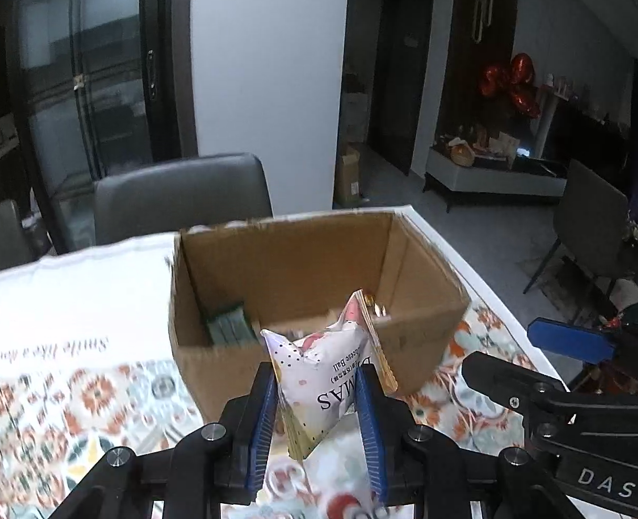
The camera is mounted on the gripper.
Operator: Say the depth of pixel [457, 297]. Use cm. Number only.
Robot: 25.6
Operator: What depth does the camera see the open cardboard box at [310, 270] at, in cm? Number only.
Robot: 36.0
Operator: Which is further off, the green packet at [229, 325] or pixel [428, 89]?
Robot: pixel [428, 89]
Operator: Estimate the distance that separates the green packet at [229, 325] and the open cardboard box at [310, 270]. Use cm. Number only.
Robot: 10.8
